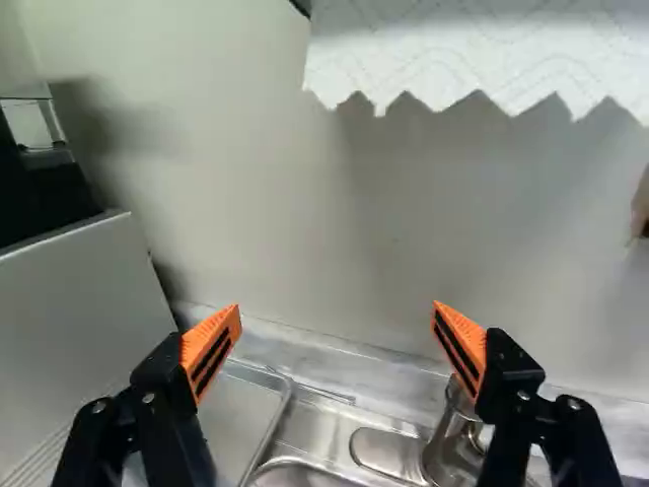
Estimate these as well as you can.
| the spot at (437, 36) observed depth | 8.2 centimetres |
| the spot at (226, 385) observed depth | 45.7 centimetres |
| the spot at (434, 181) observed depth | 28.1 centimetres |
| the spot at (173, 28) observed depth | 28.8 centimetres |
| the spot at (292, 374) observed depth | 46.9 centimetres |
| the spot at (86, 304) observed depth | 30.9 centimetres |
